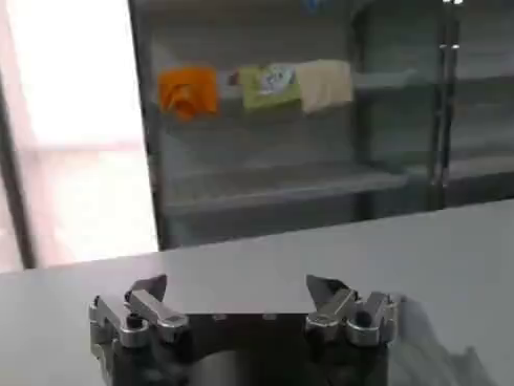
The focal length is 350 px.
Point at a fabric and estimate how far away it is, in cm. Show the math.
Pixel: (189, 87)
Endpoints: (159, 95), (217, 92)
Size in pixels = √((217 - 159)² + (95 - 92)²) = 58 px
Real size ≈ 18.0 cm
Depth = focal length · real size / size in pixels = 350 · 18.0 / 58 = 108.6 cm
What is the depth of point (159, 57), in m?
1.428
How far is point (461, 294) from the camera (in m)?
0.416
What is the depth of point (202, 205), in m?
1.163
